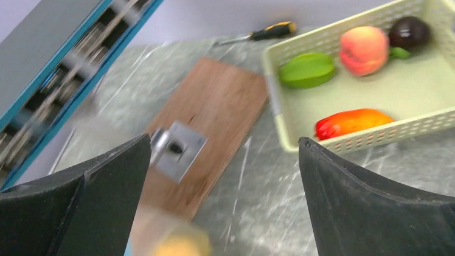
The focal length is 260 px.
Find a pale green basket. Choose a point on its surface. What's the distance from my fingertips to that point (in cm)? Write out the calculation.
Where the fingertips would meet: pixel (222, 142), depth: about 14.9 cm
Pale green basket: pixel (427, 89), depth: about 41.5 cm
Ahead = object depth - fingertip depth = 41.5 - 14.9 = 26.6 cm
Right of the fingertips: about 31.5 cm
Down from the fingertips: about -5.0 cm
Distance = sqrt(ahead^2 + right^2 + down^2) = sqrt(26.6^2 + 31.5^2 + (-5.0)^2) = 41.5 cm
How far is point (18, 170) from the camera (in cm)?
22.9
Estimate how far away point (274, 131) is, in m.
0.483
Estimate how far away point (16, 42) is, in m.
0.353
